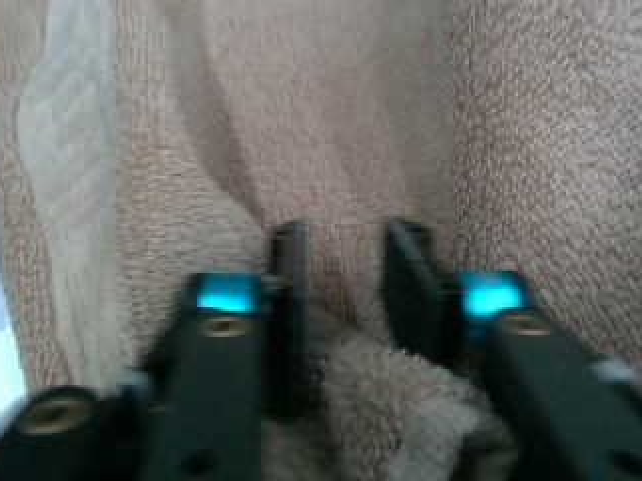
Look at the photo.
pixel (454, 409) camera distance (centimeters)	6.9
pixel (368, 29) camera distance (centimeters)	15.5
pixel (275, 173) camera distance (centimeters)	13.4
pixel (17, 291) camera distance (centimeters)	10.7
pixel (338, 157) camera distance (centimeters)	13.5
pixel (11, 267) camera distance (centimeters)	11.1
